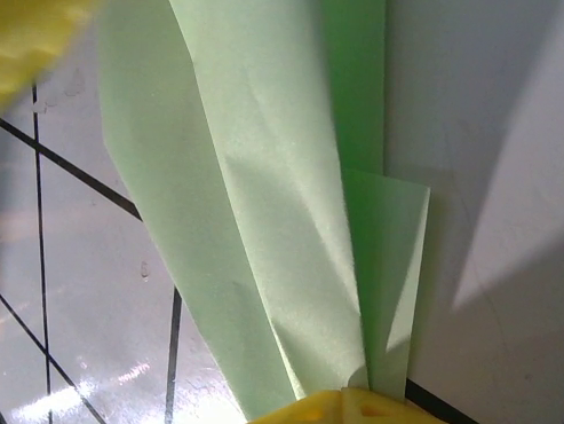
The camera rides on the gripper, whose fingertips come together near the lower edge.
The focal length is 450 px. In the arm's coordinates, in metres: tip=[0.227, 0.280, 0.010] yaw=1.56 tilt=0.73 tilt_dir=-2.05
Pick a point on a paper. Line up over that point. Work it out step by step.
Paper: pixel (263, 197)
Where the gripper would land: (349, 409)
Offset right in the image ≈ -0.016 m
Offset up in the image ≈ 0.045 m
Image right, in the arm's axes = (cos(yaw), sin(yaw)) = (cos(1.56), sin(1.56)) = (0.011, 1.000)
Image up, in the arm's axes = (-sin(yaw), cos(yaw)) = (-1.000, 0.011)
Move = offset right × image right + offset up × image up = -0.016 × (0.011, 1.000) + 0.045 × (-1.000, 0.011) = (-0.045, -0.016) m
New position = tip + move = (0.227, 0.280) + (-0.045, -0.016) = (0.182, 0.264) m
Distance to move = √((-0.045)² + (-0.016)²) = 0.048 m
Already lined up (within 0.02 m)? 0.048 ≥ 0.02, so no
